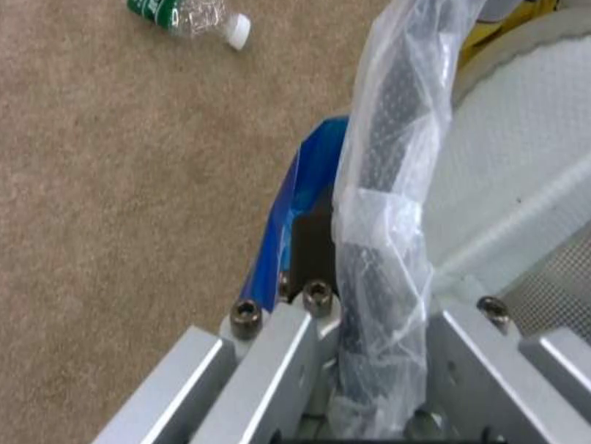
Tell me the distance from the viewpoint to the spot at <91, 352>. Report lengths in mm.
345 mm
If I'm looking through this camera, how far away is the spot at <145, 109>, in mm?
409 mm
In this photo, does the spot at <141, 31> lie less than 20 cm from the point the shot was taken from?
Nope
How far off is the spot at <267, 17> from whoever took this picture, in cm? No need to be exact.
47 cm
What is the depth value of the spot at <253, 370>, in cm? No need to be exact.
7 cm
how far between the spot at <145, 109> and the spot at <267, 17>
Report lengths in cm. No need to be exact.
18 cm
